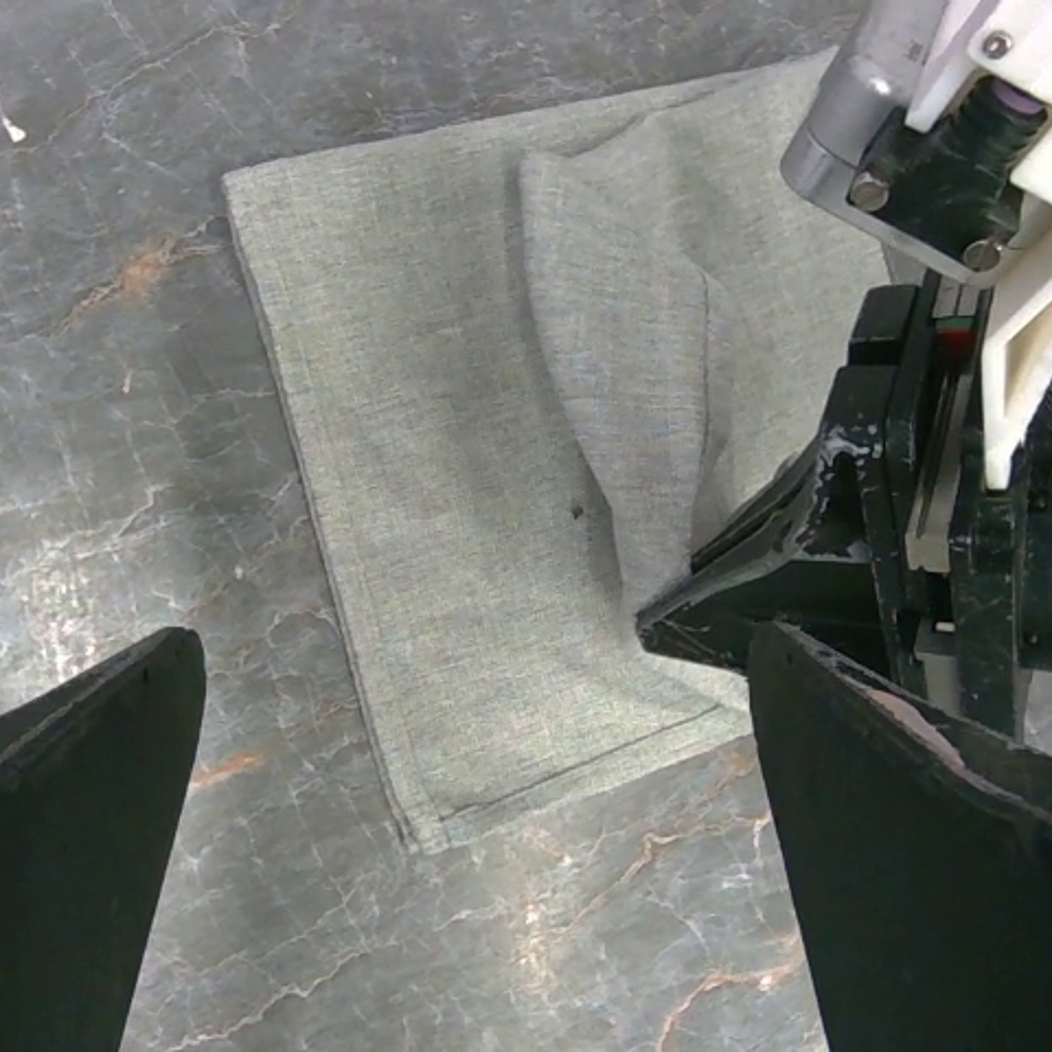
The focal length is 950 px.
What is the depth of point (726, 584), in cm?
23.9
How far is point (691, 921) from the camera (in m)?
0.373
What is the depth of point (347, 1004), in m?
0.337
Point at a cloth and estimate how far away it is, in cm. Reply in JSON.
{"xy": [555, 290], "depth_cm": 32.0}
